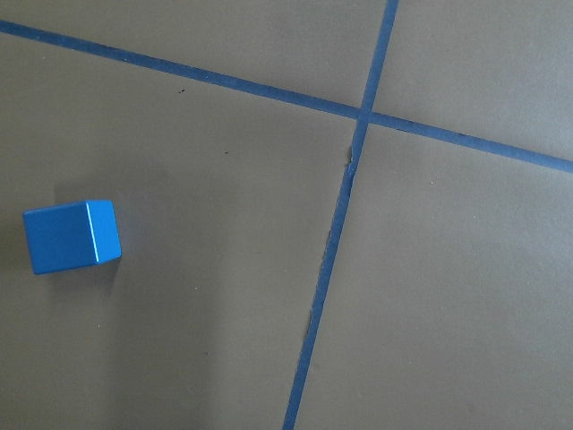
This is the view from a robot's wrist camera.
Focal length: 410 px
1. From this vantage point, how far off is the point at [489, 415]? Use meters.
0.377
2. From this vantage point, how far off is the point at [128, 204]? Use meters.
0.359
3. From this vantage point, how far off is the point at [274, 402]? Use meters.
0.370
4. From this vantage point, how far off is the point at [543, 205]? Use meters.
0.370
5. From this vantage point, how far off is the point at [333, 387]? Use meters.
0.371
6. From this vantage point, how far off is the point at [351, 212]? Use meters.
0.365
